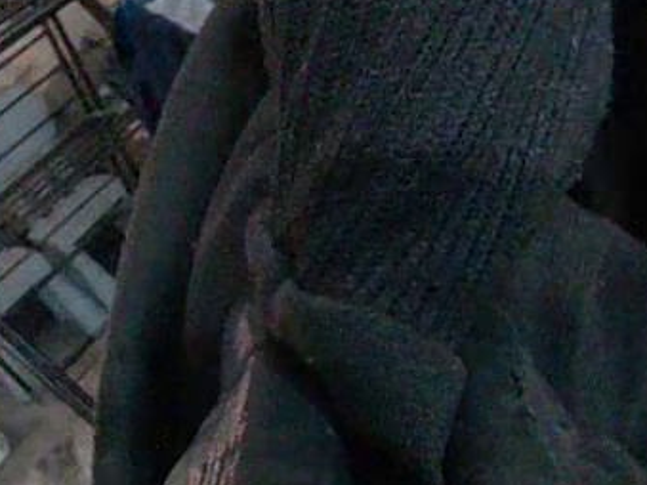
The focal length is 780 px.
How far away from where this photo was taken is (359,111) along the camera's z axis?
0.216ft

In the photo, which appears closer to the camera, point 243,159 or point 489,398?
point 489,398

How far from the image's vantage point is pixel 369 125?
2.57 inches

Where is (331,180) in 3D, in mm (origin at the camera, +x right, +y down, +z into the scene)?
(1, -5, 67)

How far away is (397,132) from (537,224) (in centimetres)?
1.4

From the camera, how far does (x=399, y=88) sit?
65mm

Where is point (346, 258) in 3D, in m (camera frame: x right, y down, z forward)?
(0.002, 0.001, 0.066)

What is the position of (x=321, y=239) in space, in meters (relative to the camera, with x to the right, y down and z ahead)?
(0.000, 0.000, 0.067)

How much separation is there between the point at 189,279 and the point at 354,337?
6.1 centimetres

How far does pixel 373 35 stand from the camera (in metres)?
0.066

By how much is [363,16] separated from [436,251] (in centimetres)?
2.1

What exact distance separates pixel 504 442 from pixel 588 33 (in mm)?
35

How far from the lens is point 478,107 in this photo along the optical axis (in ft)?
0.211

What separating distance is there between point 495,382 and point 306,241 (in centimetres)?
2.0

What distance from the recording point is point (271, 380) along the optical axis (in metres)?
0.066

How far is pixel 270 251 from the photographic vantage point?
0.234 ft

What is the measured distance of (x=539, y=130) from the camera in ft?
0.213

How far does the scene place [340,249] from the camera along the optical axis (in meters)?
0.067
